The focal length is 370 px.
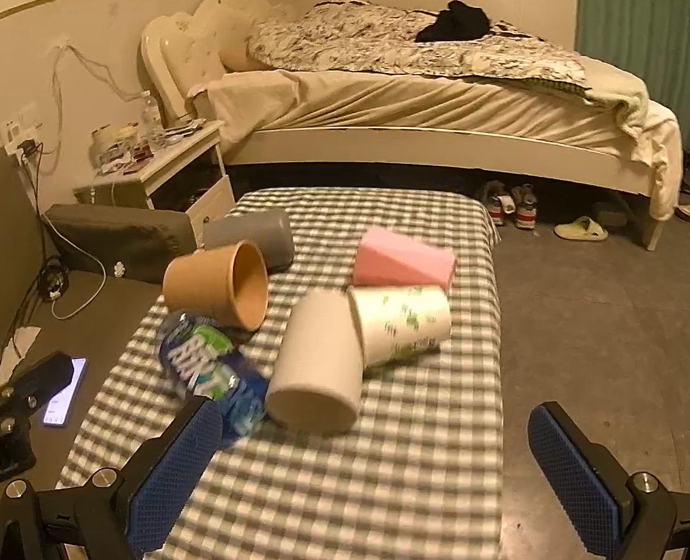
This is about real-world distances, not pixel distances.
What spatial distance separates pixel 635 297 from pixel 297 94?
1428mm

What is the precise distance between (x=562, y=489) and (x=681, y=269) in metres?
1.680

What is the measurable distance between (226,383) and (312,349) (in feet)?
0.225

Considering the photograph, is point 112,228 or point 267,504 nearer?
point 267,504

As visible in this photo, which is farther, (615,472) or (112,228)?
(112,228)

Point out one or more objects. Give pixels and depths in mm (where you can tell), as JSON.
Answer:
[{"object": "blue bottle", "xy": [212, 370], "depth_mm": 260}, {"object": "leaf-print cup", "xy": [400, 320], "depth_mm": 296}, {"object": "white cup", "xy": [315, 365], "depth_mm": 255}, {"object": "brown cup", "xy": [218, 291], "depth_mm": 328}, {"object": "pink cup", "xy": [405, 262], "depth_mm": 359}, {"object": "grey cup", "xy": [250, 236]}]

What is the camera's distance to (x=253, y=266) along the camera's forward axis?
1.286ft

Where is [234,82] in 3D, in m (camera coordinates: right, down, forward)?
(-0.458, -0.794, 1.293)

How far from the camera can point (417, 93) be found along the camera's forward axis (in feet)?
3.700

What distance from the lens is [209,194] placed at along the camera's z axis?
131.8 cm

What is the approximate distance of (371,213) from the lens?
1.725ft

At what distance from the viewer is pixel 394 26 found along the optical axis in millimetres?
1506

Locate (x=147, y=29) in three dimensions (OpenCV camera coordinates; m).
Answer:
(-0.823, -1.013, 1.074)

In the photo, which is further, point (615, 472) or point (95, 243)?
point (95, 243)

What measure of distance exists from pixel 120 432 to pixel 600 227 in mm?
1634

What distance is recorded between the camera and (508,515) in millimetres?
601

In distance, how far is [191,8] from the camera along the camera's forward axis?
134.1cm

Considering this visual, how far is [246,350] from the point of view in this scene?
1.169ft
